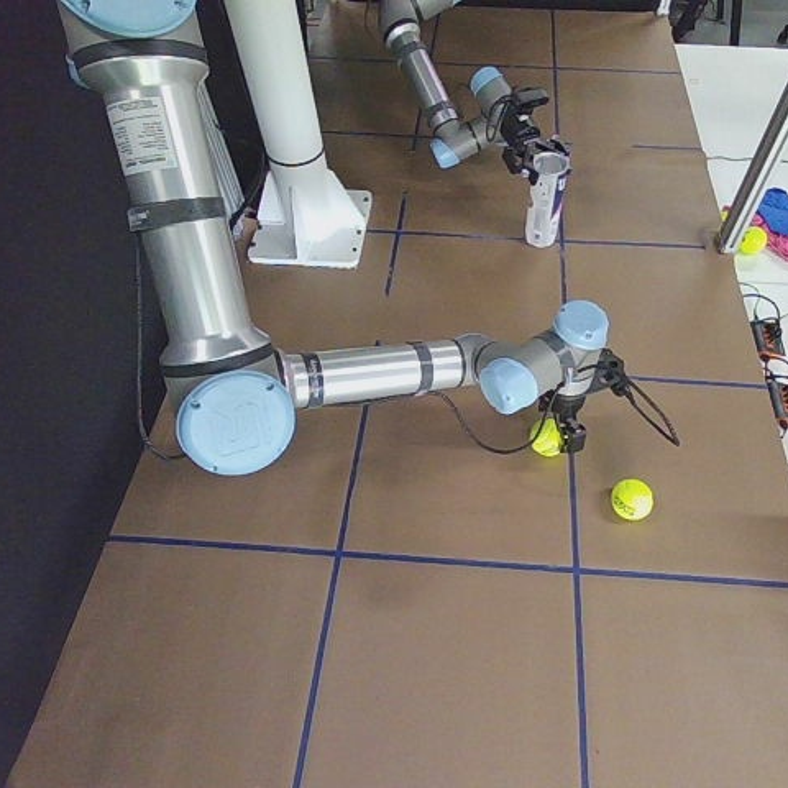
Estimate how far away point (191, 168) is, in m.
0.579
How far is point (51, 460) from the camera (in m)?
1.012
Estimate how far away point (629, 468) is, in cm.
111.7
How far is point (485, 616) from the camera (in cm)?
96.7
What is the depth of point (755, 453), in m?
1.133
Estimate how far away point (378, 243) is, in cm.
146.1
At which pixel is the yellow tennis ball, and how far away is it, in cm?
(632, 498), 101.9 cm
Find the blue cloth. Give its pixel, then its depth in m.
(777, 207), 1.681 m
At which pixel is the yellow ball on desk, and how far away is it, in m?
(754, 242), 1.549 m
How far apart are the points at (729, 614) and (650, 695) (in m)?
0.187
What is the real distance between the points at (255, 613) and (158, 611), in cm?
15.6
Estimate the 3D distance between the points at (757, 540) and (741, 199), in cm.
74.4
